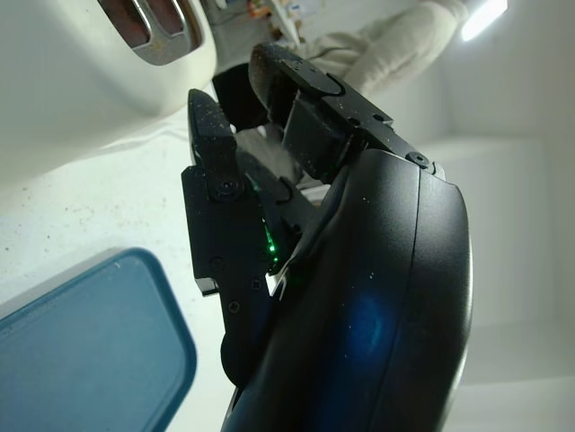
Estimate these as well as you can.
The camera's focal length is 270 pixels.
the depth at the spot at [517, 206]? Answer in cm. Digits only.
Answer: 255.6
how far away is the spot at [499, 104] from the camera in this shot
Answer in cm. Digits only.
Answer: 253.0
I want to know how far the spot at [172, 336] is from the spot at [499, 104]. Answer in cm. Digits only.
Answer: 335.9
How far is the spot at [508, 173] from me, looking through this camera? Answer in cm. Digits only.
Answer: 253.1
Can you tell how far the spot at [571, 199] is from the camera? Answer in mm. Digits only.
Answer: 2407
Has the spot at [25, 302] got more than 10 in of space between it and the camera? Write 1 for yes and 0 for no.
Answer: 0
